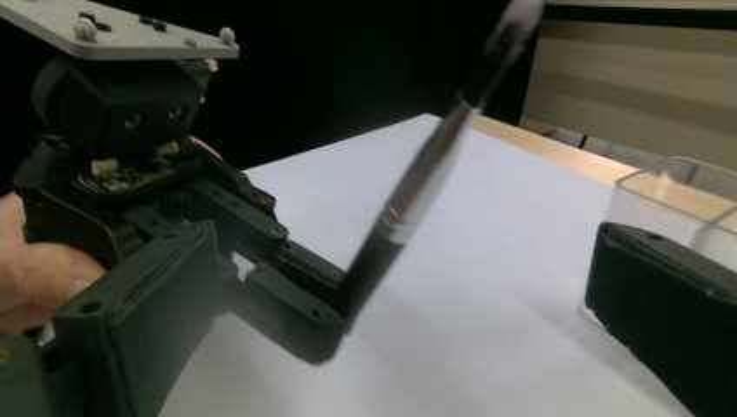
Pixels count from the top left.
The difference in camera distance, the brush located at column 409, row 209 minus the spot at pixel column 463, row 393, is -4 in.
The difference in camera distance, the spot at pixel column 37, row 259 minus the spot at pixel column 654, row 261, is 2 in.
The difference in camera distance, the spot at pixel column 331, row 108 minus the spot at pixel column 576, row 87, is -22 in.
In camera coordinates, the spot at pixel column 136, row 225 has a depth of 5 in.
